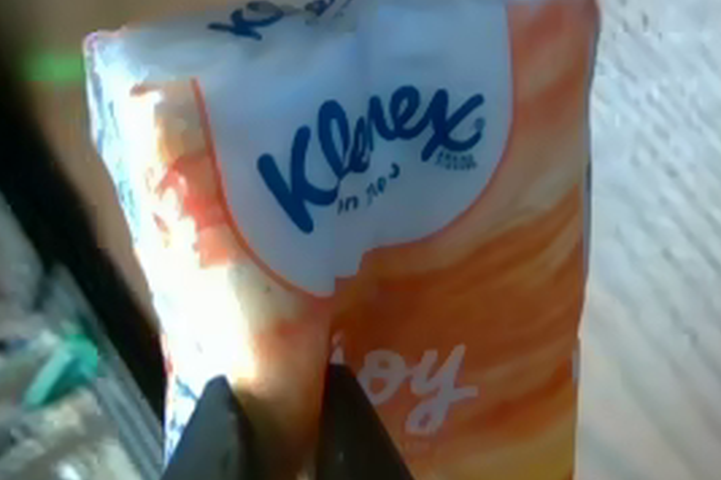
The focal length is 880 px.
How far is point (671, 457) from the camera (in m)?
0.191
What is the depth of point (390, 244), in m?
0.091
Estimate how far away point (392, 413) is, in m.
0.096
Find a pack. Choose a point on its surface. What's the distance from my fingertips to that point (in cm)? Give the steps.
Where the fingertips would meet: pixel (260, 447), depth ~ 9.5 cm
Pack: pixel (384, 252), depth ~ 9.1 cm
Forward = object depth - fingertip depth = 9.1 - 9.5 = -0.4 cm
Right of the fingertips ~ 1.3 cm
Down from the fingertips ~ -2.2 cm
Total distance = sqrt(forward**2 + right**2 + down**2) = sqrt((-0.4)**2 + 1.3**2 + (-2.2)**2) = 2.6 cm
